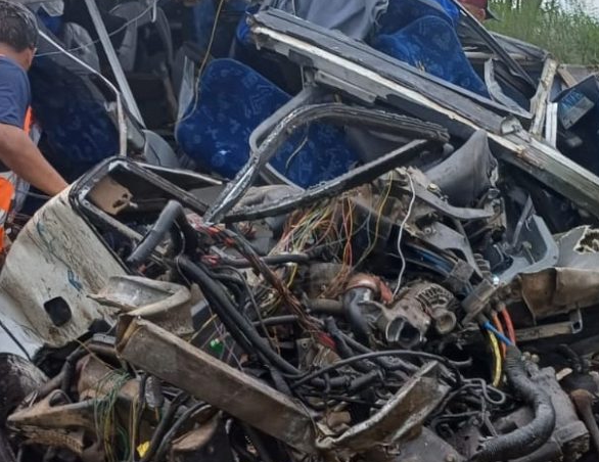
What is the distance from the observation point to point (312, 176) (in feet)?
11.4

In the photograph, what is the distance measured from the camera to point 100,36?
4.10 meters

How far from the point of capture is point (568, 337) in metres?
2.93

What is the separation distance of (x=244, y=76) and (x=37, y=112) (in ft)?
3.18

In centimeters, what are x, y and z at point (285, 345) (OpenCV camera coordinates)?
(-4, 32, 248)

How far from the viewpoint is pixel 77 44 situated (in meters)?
4.07

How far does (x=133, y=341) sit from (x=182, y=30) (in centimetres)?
293

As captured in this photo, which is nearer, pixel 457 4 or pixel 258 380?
pixel 258 380

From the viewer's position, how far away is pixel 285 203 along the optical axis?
8.20ft

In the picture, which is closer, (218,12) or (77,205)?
(77,205)

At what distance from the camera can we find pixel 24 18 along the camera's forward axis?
3.08m

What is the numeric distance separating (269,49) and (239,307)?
5.19ft

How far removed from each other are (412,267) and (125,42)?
2.28 m

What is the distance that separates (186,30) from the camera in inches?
174

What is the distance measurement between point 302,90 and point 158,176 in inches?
35.2

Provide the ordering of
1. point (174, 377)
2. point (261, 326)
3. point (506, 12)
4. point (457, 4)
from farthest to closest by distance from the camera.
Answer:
1. point (506, 12)
2. point (457, 4)
3. point (261, 326)
4. point (174, 377)

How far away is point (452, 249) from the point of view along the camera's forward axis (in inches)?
108

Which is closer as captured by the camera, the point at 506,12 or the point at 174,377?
the point at 174,377

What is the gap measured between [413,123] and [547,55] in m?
2.08

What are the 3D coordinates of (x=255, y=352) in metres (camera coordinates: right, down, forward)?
(-0.11, 0.30, 2.19)

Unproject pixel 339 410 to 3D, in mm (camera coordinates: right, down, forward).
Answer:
(103, 455, 2226)

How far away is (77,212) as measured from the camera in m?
2.61

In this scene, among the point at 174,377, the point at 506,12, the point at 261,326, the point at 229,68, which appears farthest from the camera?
the point at 506,12
